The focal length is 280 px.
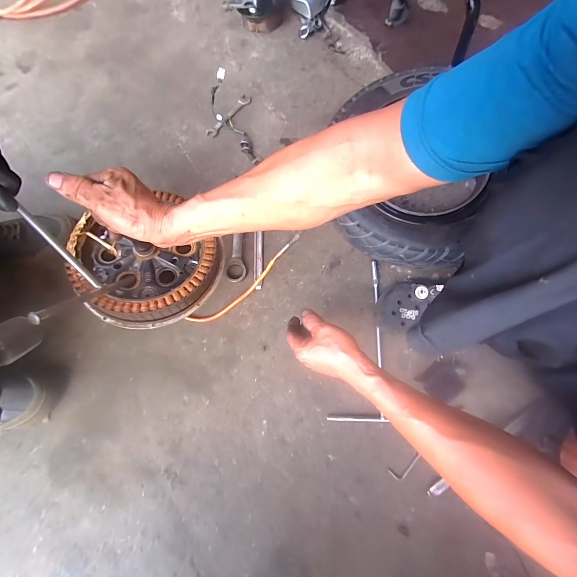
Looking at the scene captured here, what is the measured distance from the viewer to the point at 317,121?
2.044 feet

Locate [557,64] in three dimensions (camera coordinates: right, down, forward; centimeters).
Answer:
(13.4, -11.2, 13.8)

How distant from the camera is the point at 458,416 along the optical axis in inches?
11.07

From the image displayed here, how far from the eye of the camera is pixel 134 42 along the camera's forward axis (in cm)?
74.0

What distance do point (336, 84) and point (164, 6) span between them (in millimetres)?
572

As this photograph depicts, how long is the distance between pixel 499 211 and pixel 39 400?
0.66m

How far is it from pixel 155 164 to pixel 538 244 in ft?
2.29

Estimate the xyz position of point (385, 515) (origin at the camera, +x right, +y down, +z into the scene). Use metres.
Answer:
(0.161, 0.376, 0.459)

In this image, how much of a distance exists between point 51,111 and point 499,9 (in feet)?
3.76

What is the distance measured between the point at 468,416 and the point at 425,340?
0.482 ft

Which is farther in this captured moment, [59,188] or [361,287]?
[361,287]

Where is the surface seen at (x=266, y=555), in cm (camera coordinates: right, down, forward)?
(-3.5, 42.7, 44.3)

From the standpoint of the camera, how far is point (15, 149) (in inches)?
26.09

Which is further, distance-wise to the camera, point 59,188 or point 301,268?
point 301,268

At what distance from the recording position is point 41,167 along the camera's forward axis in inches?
24.58

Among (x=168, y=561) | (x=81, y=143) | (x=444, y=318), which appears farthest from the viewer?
(x=81, y=143)

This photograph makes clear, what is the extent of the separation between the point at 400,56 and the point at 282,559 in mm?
1021

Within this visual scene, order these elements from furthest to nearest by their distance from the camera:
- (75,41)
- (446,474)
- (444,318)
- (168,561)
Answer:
(75,41)
(168,561)
(446,474)
(444,318)

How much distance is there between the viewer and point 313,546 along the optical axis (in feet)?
1.46

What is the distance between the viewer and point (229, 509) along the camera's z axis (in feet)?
1.49

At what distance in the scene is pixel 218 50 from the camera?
716 millimetres

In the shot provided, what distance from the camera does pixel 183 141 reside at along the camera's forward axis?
25.36 inches

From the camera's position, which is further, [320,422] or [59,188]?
[320,422]
